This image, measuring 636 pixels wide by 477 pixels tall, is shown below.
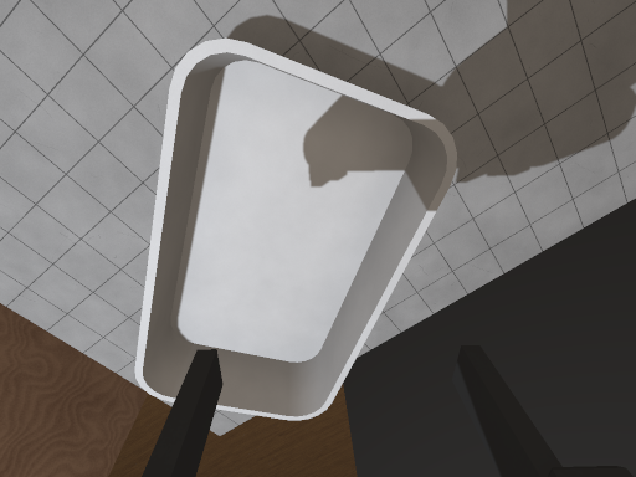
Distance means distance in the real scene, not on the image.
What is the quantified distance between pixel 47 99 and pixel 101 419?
1.846ft

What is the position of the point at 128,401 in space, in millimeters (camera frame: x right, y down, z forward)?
(-365, 314, 594)

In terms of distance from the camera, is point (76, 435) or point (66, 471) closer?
point (66, 471)

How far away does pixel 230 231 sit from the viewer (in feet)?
0.840

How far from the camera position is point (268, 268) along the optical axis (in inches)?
10.82

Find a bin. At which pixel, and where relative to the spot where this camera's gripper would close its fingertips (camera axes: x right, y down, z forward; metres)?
[280, 226], offset (-0.039, -0.054, 0.146)

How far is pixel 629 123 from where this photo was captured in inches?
9.39

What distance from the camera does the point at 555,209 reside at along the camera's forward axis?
0.881ft

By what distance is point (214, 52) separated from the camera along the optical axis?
0.148m

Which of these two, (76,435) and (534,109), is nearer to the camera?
(534,109)

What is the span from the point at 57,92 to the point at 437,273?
0.327 meters

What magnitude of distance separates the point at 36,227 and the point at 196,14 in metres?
0.207

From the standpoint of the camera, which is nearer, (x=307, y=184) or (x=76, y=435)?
(x=307, y=184)

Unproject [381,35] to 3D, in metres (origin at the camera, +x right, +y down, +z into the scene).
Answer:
(0.042, -0.133, 0.203)

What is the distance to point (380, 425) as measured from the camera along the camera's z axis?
0.640m

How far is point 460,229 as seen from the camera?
27.2 centimetres

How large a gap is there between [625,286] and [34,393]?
1.002 meters

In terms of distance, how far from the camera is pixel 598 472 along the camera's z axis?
67 millimetres
